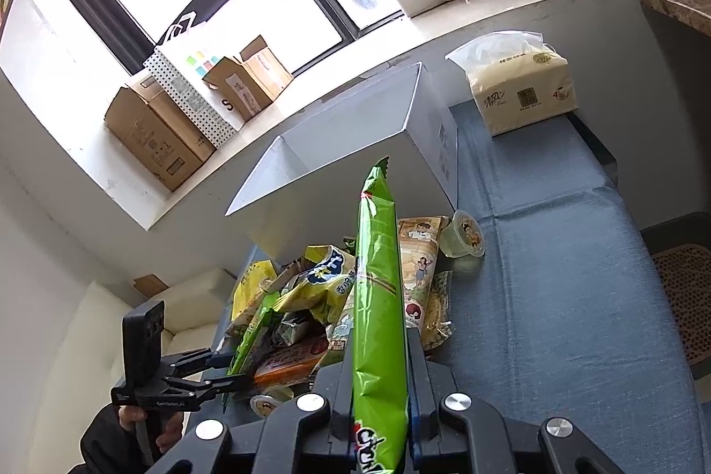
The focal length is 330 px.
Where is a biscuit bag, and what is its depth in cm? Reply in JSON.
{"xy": [378, 298], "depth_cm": 10.3}
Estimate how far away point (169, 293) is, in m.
1.093
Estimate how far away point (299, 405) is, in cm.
7.5
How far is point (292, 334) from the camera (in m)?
0.301
